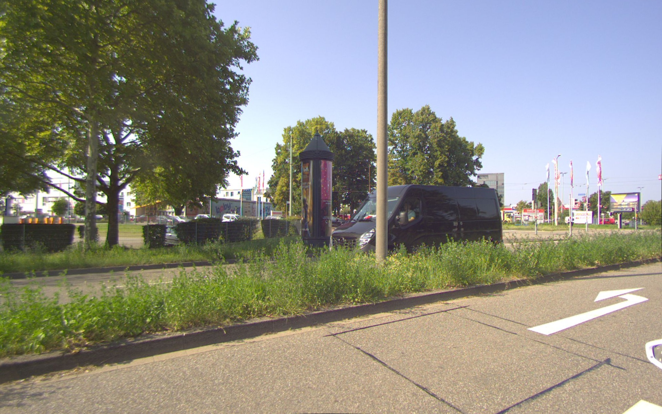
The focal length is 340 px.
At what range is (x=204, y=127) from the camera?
14.5m

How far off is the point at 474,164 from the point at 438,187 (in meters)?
8.80

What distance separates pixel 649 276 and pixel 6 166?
80.3 feet

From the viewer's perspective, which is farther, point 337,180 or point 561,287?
point 337,180

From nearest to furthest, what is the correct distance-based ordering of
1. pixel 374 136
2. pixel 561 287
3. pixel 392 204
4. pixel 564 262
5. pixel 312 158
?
pixel 374 136 → pixel 561 287 → pixel 564 262 → pixel 392 204 → pixel 312 158

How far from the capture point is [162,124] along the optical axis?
15.0 meters

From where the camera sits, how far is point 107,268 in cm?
991

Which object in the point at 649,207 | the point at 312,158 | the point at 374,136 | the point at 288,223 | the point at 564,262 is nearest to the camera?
the point at 374,136

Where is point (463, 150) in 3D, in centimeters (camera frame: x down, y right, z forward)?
(-1128, 2575, 6743)

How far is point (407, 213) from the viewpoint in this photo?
30.6ft

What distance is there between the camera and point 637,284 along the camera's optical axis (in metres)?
7.25

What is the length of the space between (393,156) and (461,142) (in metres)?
14.3

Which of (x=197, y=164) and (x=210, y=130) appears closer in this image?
(x=210, y=130)

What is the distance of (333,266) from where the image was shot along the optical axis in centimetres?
516

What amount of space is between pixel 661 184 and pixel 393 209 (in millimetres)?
73893

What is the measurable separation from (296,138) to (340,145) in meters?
9.77

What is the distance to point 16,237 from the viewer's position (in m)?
15.8

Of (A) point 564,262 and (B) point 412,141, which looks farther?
(B) point 412,141

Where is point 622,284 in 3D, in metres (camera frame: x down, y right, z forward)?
(1.52, 6.05, 7.11)

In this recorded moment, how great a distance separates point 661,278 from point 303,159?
12.5 m

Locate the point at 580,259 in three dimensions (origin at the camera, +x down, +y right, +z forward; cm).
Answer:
(127, 655, 900)

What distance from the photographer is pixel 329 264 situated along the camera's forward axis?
17.0 ft

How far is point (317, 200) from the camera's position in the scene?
15.5m
